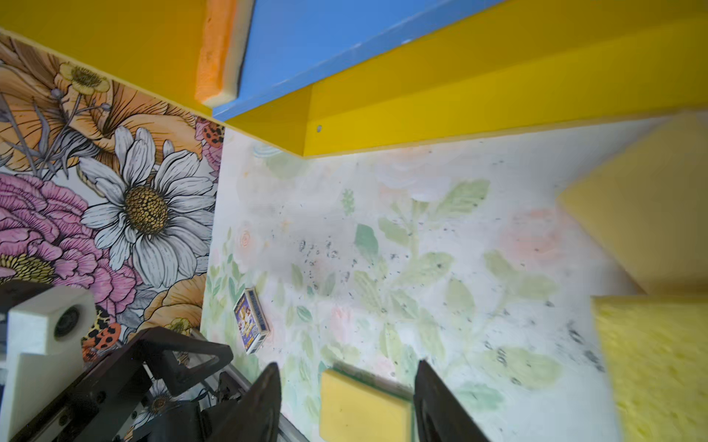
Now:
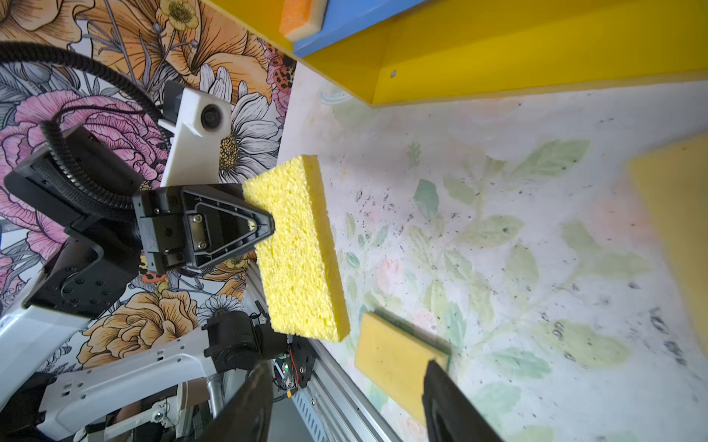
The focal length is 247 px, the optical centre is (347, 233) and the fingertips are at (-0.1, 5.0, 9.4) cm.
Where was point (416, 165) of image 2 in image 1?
[352, 211]
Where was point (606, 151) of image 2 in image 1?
[503, 188]
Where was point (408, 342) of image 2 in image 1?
[370, 396]
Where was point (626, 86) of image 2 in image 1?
[508, 135]
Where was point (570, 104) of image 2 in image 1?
[468, 150]
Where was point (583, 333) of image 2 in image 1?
[521, 356]
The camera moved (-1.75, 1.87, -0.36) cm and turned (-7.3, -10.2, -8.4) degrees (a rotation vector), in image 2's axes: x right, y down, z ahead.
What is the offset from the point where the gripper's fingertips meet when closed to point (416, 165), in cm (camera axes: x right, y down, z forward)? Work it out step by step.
Same point in image 1: (352, 211)
Lens distortion: small, but non-square pixels can throw off triangulation
Depth ≈ 31.2 cm
Right of the camera ≈ 8.7 cm
Down from the camera ≈ -8.1 cm
Offset = (right, down, depth) − fingertips = (8.7, -8.1, 31.2) − (-0.1, 5.0, 9.4) = (8.8, -13.1, 21.8) cm
If I closed now, would that point be between the fingertips? no
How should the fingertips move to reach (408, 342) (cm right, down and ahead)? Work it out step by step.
Same point in image 1: (370, 396)
Lens distortion: small, but non-square pixels can throw off triangulation
Depth ≈ 27.1 cm
Right of the camera ≈ 6.7 cm
Down from the camera ≈ 11.1 cm
Offset = (right, down, depth) − fingertips = (6.7, 11.1, 27.1) − (-0.1, 5.0, 9.4) = (6.8, 6.1, 17.7) cm
If I closed now, would that point be between the fingertips? no
